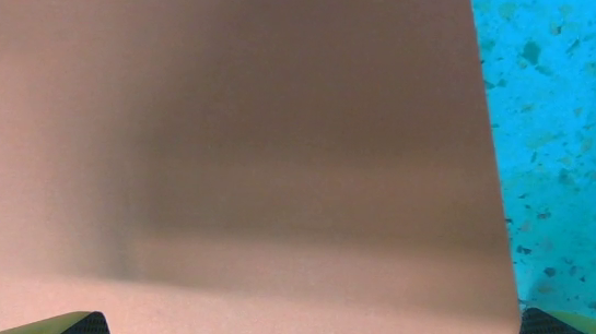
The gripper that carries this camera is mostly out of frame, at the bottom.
**Does aligning the hand with the sheet at pixel <264, 127> involve moving right?**
Nope

**How far away from the viewer does the sheet at pixel <264, 127> sit, in inches? Round it. Say it as you would aloud.**
Four inches

